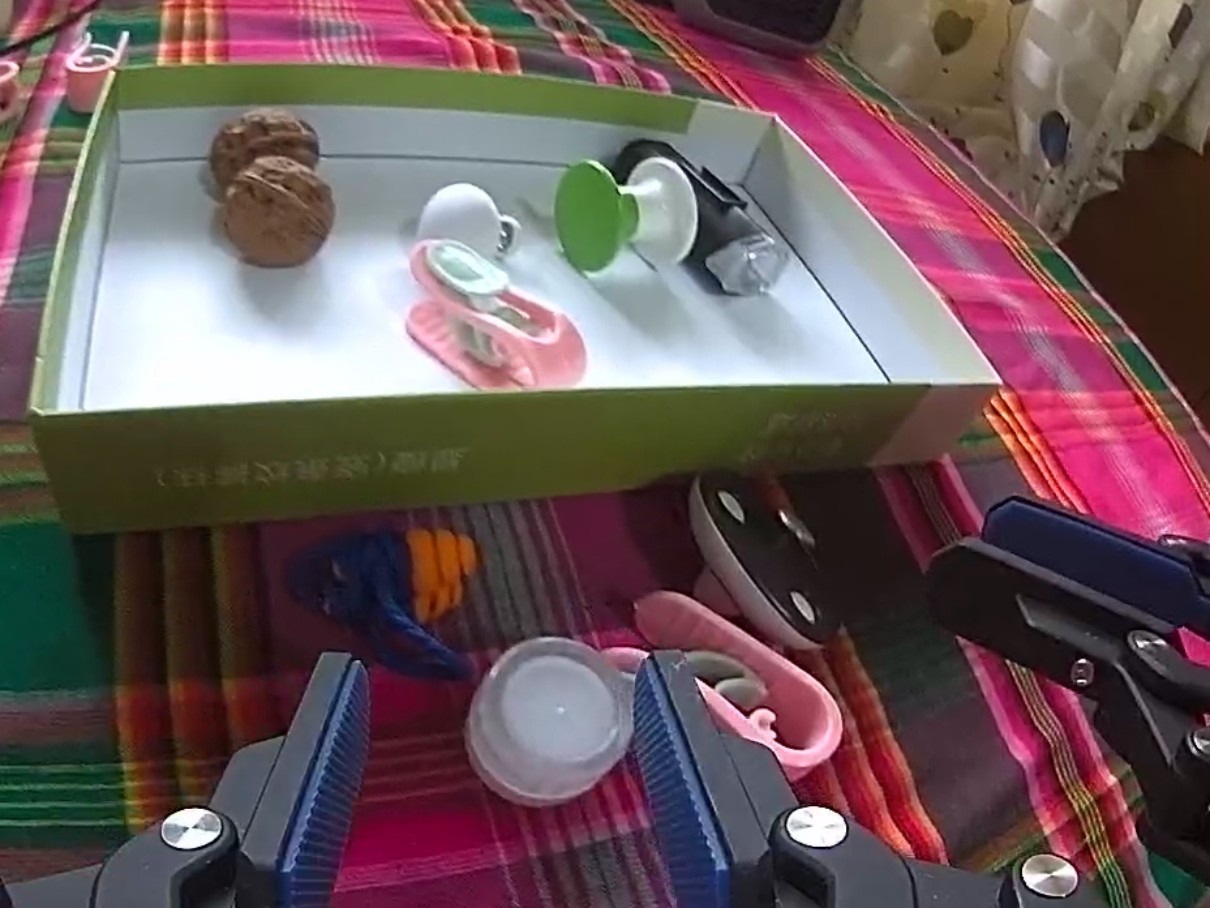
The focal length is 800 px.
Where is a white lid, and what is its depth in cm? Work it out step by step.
Location: (546, 733)
Edges: (489, 672), (606, 773)
Apparent size = sqrt((606 - 489)^2 + (773 - 672)^2) = 155 px
Actual size: about 2.7 cm
Distance = focal length * actual size / apparent size = 800 * 2.7 / 155 = 13.9 cm
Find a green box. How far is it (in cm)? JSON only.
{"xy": [155, 345], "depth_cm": 18.2}
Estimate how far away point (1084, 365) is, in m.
0.303
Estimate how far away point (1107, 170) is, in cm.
78.5
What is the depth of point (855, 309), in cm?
25.5
